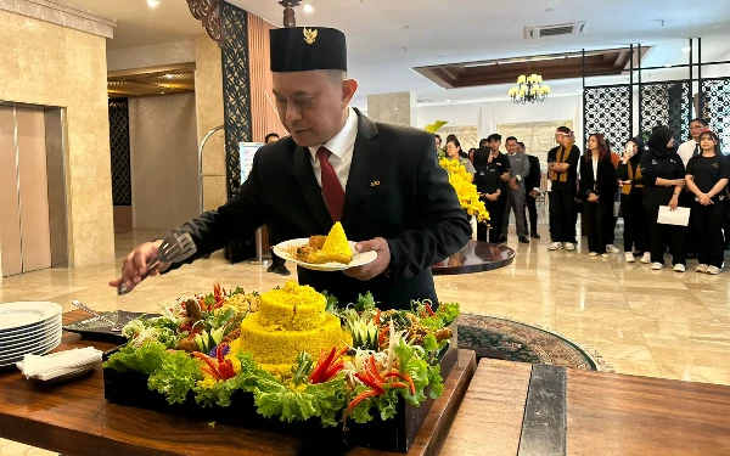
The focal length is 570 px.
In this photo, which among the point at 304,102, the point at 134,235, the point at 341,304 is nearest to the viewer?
the point at 304,102

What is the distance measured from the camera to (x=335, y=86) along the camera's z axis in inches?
54.0

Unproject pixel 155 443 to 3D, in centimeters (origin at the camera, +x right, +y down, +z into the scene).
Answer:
(-32, 33, 89)

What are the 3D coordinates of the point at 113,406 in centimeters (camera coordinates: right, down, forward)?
(-45, 32, 103)

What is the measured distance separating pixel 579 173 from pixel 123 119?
400 inches

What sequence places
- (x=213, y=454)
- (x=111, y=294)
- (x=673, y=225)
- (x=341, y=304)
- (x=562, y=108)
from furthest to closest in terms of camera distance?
1. (x=562, y=108)
2. (x=673, y=225)
3. (x=111, y=294)
4. (x=341, y=304)
5. (x=213, y=454)

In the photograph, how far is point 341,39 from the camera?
1394 millimetres

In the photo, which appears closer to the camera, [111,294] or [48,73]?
[111,294]

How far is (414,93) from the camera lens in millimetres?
17203

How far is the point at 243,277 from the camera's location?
22.6 feet

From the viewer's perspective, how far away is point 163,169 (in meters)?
13.1

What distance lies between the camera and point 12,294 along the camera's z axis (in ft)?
20.3

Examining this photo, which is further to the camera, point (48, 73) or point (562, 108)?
point (562, 108)

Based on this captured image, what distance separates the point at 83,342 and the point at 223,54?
7.02 meters

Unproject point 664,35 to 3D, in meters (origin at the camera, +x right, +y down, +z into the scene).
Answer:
(5.44, -3.49, 10.39)

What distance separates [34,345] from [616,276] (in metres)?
6.52

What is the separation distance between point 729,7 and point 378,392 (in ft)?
33.6

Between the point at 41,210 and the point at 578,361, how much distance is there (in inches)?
292

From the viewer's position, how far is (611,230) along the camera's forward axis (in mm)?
8469

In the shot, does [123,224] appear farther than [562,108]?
No

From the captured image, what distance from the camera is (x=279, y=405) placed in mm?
838

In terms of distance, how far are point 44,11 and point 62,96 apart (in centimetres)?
108

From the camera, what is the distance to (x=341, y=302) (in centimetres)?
161
